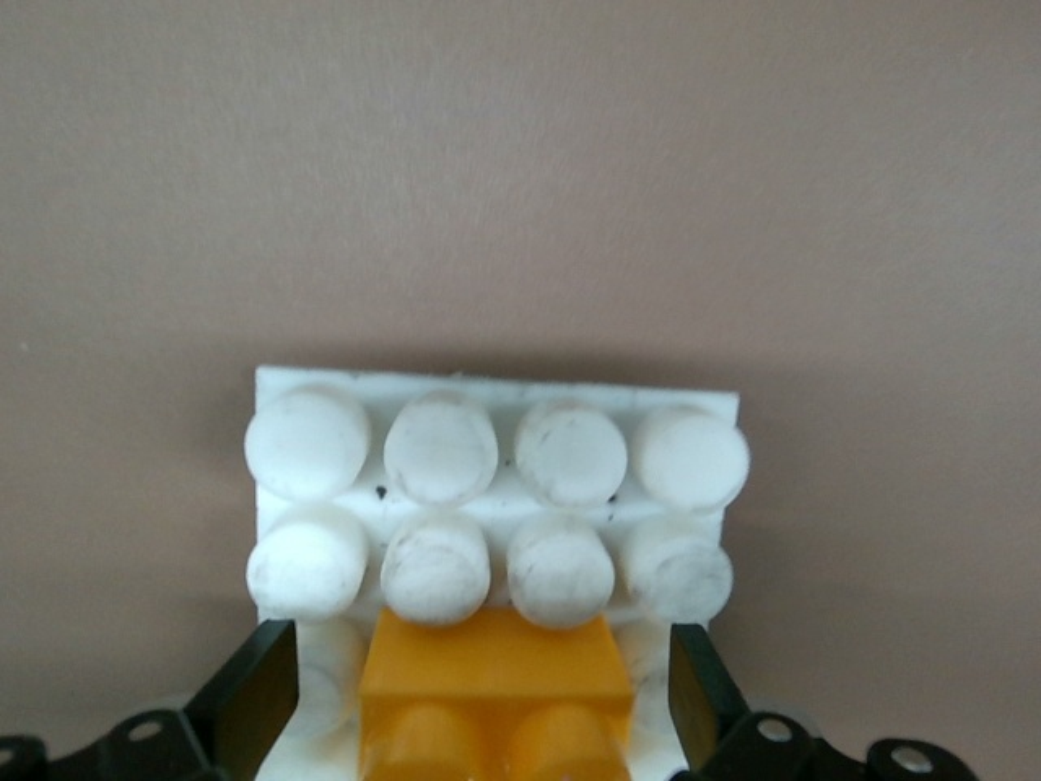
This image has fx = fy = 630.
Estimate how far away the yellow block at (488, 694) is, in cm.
13.7
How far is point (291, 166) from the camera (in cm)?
16.0
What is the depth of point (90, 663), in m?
0.179
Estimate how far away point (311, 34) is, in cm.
15.5
